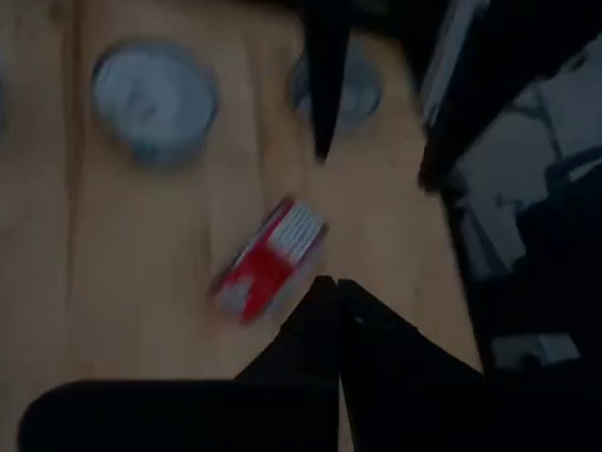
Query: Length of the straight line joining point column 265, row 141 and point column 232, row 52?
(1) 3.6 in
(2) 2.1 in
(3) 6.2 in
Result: 1
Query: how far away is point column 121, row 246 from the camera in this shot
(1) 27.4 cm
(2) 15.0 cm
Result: 1
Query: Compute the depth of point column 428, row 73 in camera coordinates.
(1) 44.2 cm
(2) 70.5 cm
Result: 1
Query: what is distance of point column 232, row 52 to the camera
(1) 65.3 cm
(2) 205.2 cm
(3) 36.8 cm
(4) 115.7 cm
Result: 3
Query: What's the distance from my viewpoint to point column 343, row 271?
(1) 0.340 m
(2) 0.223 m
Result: 1
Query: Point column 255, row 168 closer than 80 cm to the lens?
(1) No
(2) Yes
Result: 2
